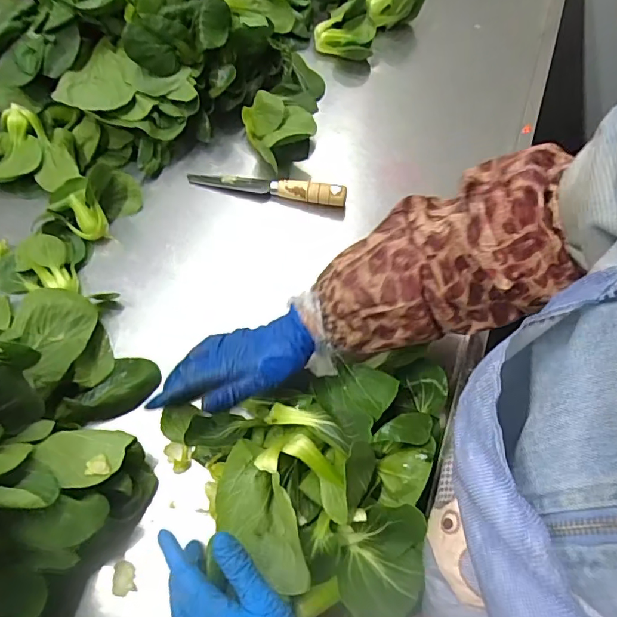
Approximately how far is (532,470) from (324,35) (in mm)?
701

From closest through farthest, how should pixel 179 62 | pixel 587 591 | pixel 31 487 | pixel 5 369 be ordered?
pixel 587 591 < pixel 31 487 < pixel 5 369 < pixel 179 62

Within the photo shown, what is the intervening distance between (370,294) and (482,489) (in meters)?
0.202

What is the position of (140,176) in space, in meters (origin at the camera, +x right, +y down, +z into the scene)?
(-0.207, -0.162, 0.585)

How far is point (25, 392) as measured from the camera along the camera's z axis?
38.8 centimetres

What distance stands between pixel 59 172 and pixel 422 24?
0.619m

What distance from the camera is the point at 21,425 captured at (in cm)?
38.4

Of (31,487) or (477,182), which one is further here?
(477,182)

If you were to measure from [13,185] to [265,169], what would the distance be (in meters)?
0.301

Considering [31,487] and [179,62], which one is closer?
[31,487]

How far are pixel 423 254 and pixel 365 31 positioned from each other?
506 mm

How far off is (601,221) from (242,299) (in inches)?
15.31

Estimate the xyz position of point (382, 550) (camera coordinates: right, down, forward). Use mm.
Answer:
(60, 195, 386)

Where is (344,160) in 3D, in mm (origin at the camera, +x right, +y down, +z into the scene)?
(48, -196, 625)

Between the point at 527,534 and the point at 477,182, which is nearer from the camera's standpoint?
the point at 527,534

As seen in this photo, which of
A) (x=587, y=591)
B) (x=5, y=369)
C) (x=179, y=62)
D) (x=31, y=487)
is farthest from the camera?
(x=179, y=62)

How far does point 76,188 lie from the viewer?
519mm

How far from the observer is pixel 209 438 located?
0.435 m

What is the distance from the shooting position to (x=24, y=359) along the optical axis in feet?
1.254

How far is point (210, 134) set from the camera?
605 millimetres

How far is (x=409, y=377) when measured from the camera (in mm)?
480

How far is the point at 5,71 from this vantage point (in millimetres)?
567

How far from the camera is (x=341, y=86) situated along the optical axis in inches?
28.46
